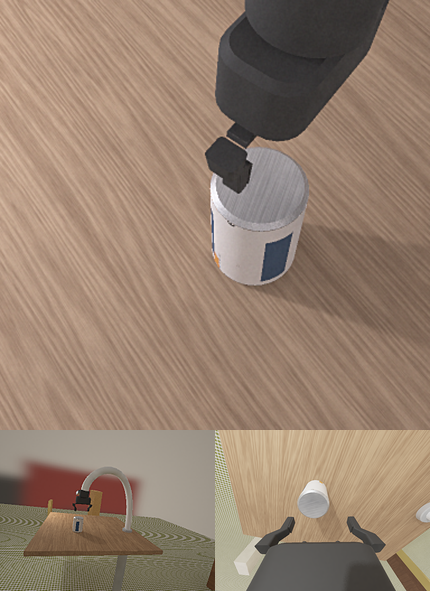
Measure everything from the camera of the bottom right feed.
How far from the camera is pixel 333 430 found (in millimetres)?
200

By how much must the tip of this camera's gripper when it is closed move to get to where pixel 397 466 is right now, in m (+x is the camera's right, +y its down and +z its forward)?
(0.228, -0.149, 0.099)

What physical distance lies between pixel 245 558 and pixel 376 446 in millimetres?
1558

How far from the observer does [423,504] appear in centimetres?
31.3

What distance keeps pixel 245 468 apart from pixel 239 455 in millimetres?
34

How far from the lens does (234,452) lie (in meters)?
0.220

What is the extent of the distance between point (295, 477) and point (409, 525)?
1.708ft

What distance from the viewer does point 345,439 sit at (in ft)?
0.688

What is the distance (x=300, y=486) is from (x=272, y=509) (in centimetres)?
14.8

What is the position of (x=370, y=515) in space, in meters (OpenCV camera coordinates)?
(0.197, 0.020, 0.335)

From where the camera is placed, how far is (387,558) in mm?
509

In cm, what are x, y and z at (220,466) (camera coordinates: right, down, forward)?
(-107.3, -46.7, 85.4)

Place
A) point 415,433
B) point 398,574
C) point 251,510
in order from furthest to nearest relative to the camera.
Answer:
point 398,574 > point 251,510 > point 415,433

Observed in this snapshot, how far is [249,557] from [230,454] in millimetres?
1293

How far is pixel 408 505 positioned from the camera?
0.313 metres

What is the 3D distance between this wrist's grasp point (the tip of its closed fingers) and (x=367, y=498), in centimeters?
23.3

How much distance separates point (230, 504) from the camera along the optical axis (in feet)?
3.556

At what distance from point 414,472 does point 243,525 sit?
0.662 metres

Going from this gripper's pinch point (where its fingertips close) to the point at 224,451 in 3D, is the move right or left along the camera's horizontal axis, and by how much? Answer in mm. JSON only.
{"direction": "left", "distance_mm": 263}

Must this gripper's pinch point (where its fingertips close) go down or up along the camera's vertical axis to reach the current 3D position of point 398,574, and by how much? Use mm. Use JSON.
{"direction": "down", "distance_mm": 744}

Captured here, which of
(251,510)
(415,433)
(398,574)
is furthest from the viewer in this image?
(398,574)

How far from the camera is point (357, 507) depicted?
0.315m

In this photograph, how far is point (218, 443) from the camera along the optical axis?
0.759 meters

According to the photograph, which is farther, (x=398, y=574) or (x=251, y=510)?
(x=398, y=574)

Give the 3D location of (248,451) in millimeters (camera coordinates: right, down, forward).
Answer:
(-200, -159, 220)

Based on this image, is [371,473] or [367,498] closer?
[371,473]
